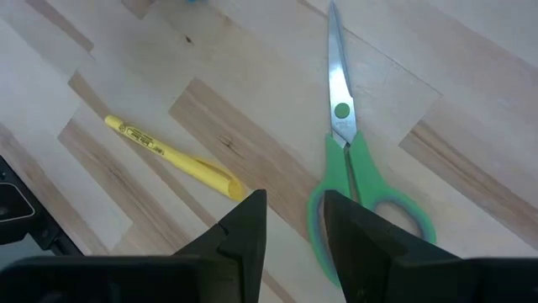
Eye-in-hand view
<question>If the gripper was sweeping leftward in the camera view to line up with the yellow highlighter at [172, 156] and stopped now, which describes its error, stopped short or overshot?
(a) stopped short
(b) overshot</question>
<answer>(a) stopped short</answer>
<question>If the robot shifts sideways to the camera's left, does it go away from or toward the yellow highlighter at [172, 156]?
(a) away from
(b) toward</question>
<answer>(b) toward</answer>
